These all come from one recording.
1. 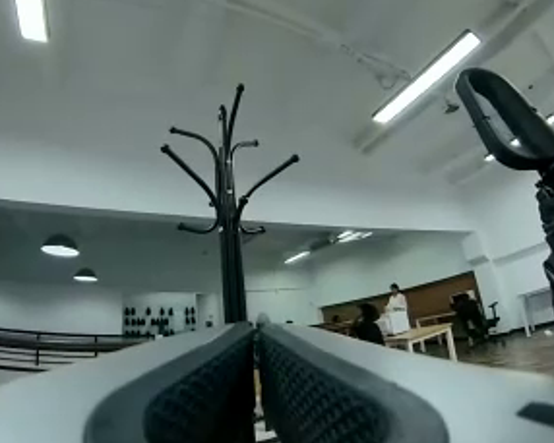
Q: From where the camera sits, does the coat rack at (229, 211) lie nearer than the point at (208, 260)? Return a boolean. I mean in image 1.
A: True
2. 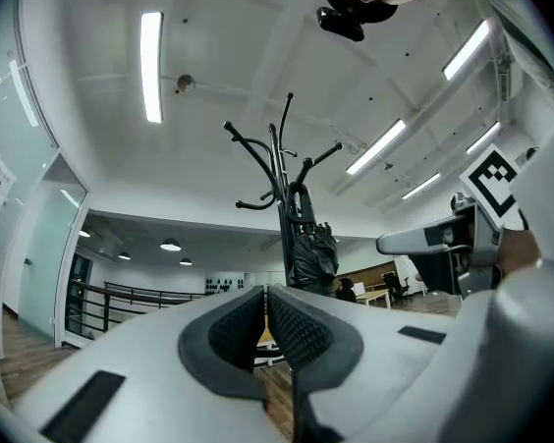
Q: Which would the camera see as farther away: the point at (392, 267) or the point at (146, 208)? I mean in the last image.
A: The point at (392, 267)
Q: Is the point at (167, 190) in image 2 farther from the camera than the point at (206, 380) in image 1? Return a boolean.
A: True
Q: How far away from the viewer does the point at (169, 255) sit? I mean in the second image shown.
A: 14.8 feet
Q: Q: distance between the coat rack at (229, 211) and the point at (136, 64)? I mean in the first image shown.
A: 9.5 feet
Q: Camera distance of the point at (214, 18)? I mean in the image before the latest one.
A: 7.7 feet
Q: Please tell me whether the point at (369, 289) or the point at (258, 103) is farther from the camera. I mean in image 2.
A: The point at (369, 289)
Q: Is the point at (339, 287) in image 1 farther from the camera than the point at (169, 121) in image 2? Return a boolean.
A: True
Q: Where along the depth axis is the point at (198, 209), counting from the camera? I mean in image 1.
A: 10.0 feet
